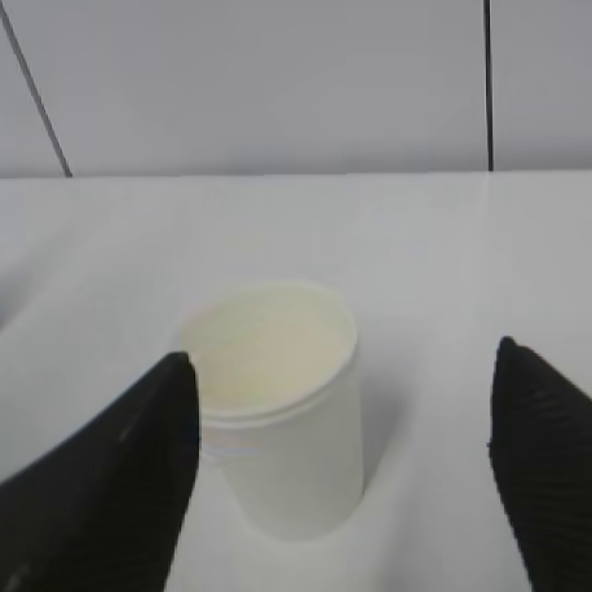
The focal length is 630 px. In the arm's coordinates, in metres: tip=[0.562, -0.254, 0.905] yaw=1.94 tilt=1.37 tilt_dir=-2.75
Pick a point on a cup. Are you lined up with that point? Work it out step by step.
Cup: pixel (277, 410)
Going straight down, the gripper lands: below the picture
Error right in the picture ≈ -0.029 m
Error up in the picture ≈ 0.057 m
Picture right, in the arm's axes = (cos(yaw), sin(yaw)) = (cos(1.94), sin(1.94)) = (-0.361, 0.933)
Picture up, in the arm's axes = (-sin(yaw), cos(yaw)) = (-0.933, -0.361)
Move = error right × picture right + error up × picture up = -0.029 × (-0.361, 0.933) + 0.057 × (-0.933, -0.361) = (-0.043, -0.048) m
Target = tip + move = (0.562, -0.254) + (-0.043, -0.048) = (0.519, -0.302) m
Distance to move = √((-0.043)² + (-0.048)²) = 0.064 m
Lined up (within 0.02 m)? 0.064 ≥ 0.02, so no
